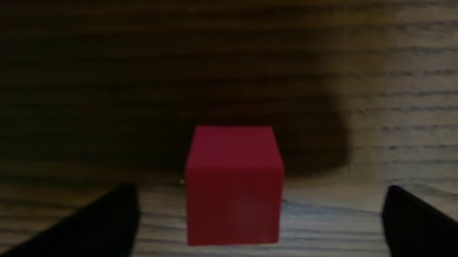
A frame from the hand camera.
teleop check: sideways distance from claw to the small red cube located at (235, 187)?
0.5 centimeters left
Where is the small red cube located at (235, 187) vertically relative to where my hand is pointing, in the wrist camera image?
1.8 centimeters up
